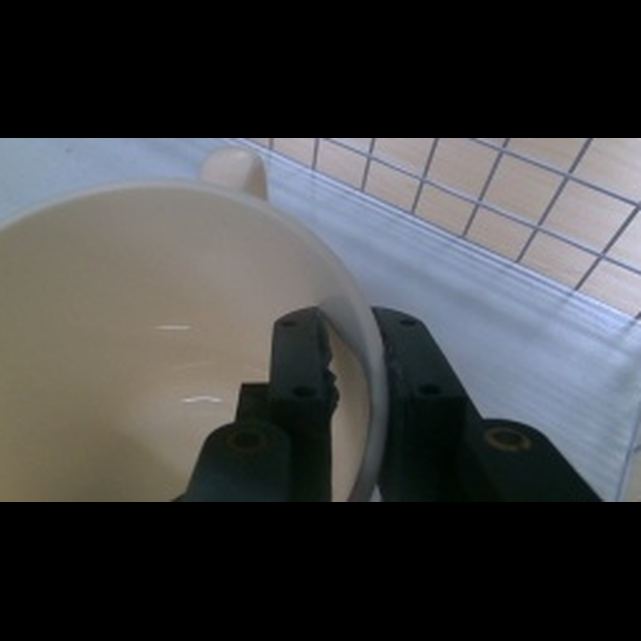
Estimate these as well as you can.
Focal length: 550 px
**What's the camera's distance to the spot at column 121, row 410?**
17.1 cm from the camera.

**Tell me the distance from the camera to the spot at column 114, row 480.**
Maybe 16.4 cm.

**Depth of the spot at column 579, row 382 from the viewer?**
20.1 cm.

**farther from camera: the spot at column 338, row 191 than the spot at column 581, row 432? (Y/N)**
Y

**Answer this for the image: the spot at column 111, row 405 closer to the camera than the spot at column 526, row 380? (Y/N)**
Y

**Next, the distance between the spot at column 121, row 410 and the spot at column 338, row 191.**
Around 13.8 cm.

